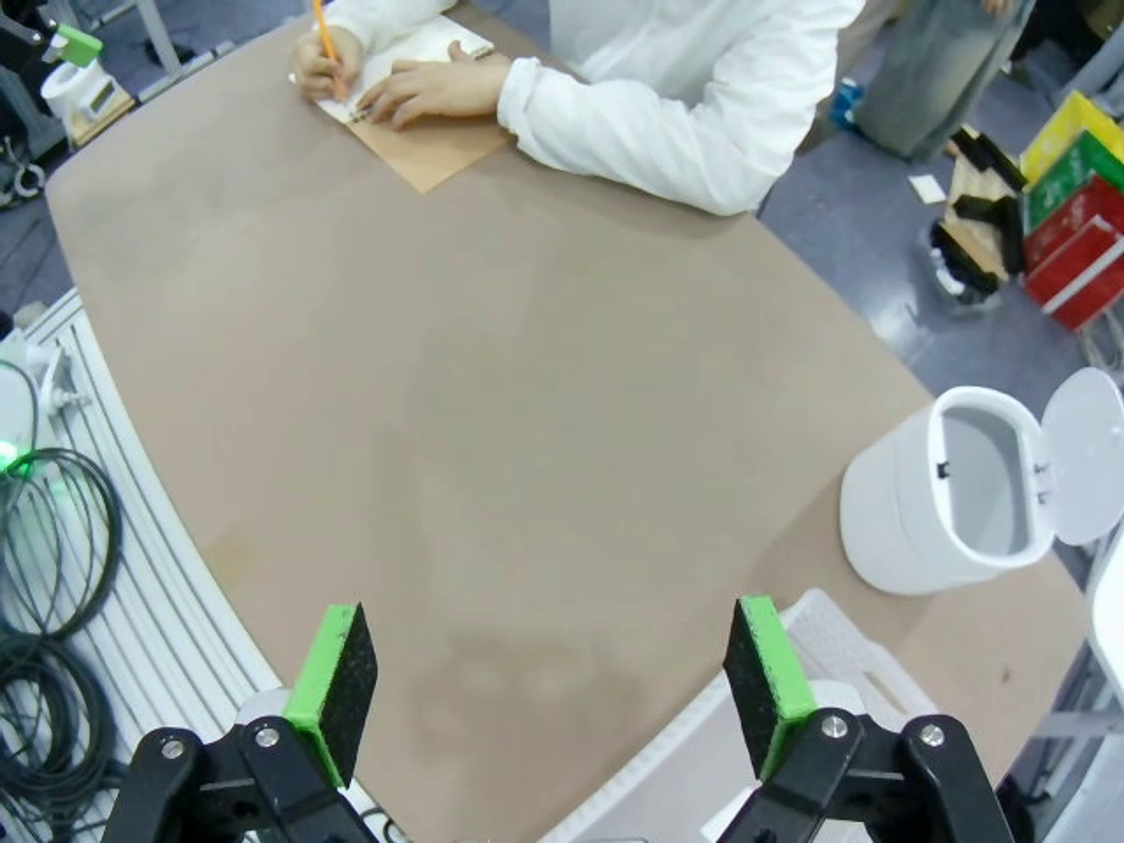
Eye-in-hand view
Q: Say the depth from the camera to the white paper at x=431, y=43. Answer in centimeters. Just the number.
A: 66.0
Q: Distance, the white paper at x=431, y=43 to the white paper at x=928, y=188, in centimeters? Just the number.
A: 192.3
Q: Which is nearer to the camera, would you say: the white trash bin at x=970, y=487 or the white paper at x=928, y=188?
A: white trash bin
